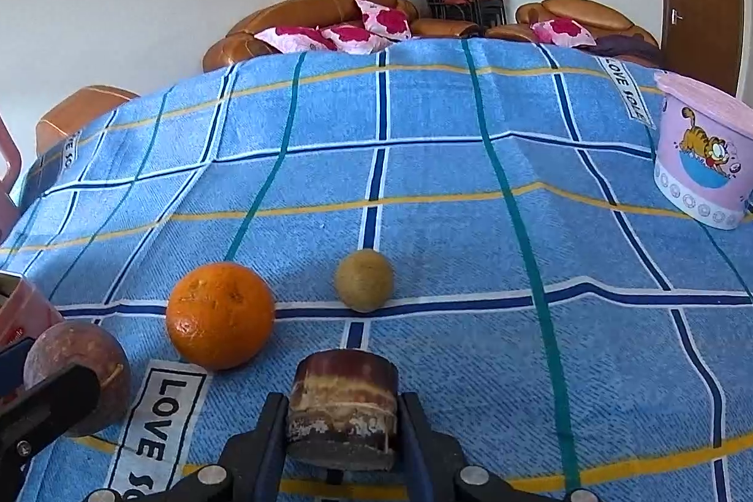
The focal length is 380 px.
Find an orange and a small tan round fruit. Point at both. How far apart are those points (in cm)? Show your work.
Orange: at (220, 314), depth: about 13.6 cm
Small tan round fruit: at (364, 279), depth: about 15.1 cm
Offset in the image plane: about 5.6 cm
Depth offset = 15.1 - 13.6 = 1.5 cm
Straight-line distance = sqrt(offset in the image plane^2 + depth offset^2) = sqrt(5.6^2 + 1.5^2) = 5.8 cm
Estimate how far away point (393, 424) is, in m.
0.101
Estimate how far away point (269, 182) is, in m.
0.250
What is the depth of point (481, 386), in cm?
12.4
